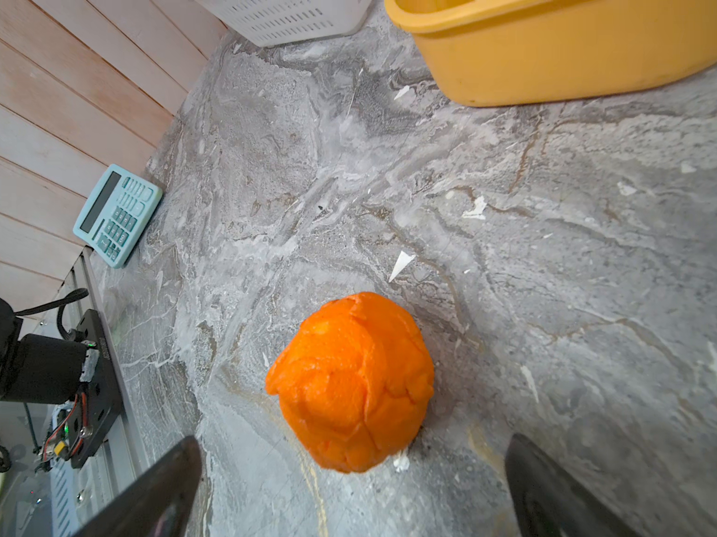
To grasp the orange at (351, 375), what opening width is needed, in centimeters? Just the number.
5.8
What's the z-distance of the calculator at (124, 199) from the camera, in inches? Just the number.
18.0
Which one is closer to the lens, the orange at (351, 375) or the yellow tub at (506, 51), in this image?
orange
